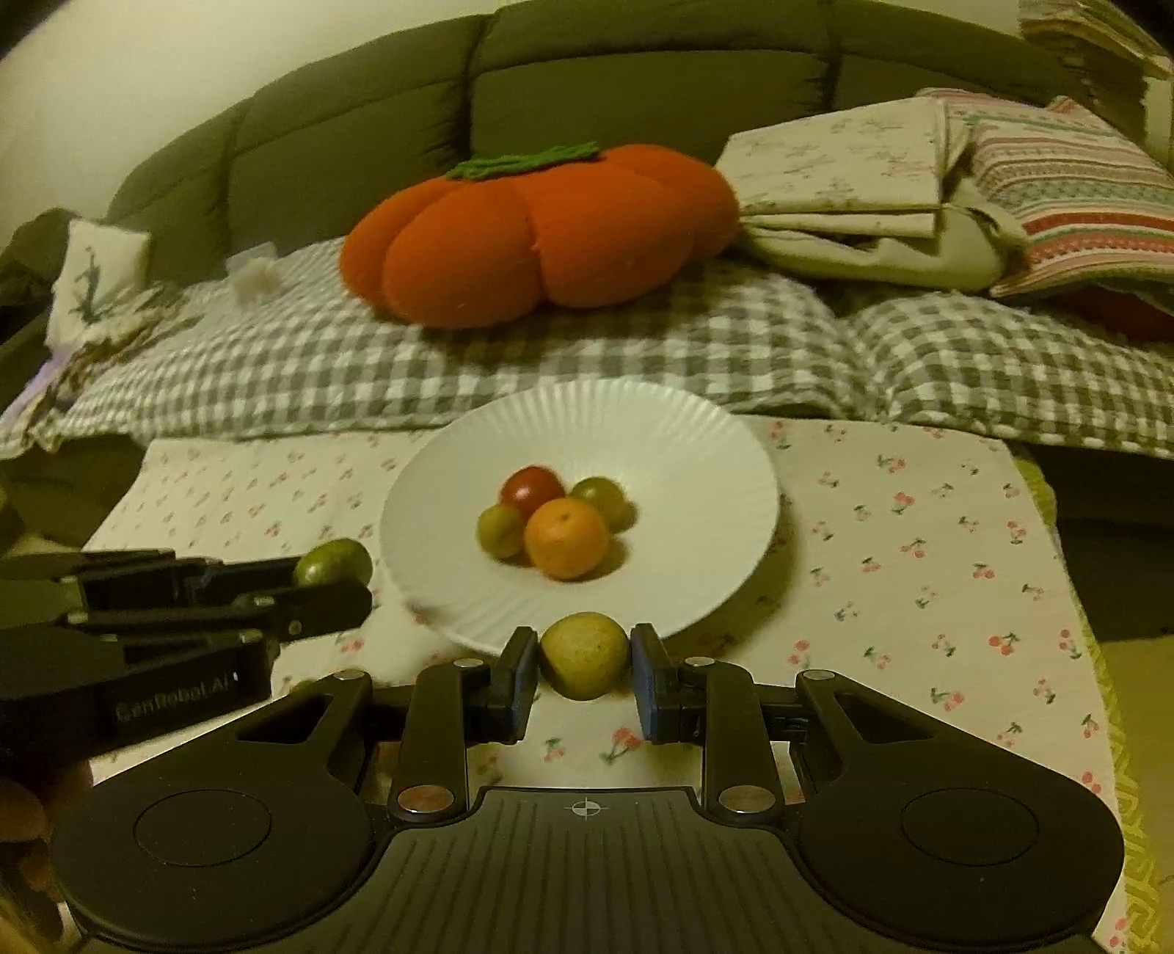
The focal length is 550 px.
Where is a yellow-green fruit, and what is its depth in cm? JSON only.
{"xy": [585, 647], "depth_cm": 12.9}
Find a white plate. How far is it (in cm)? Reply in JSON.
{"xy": [695, 472], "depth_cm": 31.1}
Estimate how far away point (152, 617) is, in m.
0.111
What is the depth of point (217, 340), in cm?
49.6
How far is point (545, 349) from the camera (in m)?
0.403
